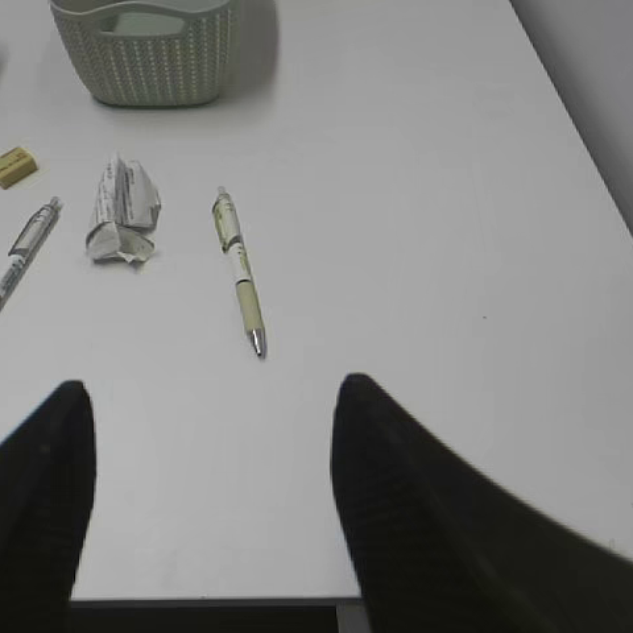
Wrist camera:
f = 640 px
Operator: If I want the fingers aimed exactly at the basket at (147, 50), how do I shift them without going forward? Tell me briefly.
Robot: You'd go 43 mm left and 36 mm up.
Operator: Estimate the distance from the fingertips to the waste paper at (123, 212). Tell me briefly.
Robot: roughly 331 mm
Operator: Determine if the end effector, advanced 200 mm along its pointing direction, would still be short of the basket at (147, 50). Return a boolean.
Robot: True
